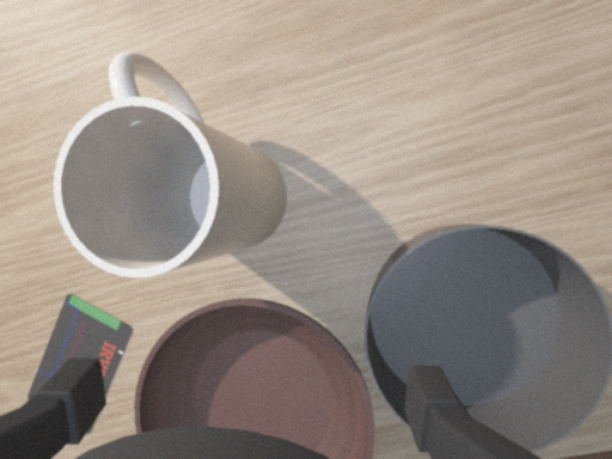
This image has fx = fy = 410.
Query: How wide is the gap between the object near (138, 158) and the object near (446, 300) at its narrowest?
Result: 66mm
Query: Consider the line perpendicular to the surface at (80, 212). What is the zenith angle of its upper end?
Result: 90 degrees
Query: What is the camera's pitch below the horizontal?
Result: 80 degrees
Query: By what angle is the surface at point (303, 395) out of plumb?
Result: 90 degrees
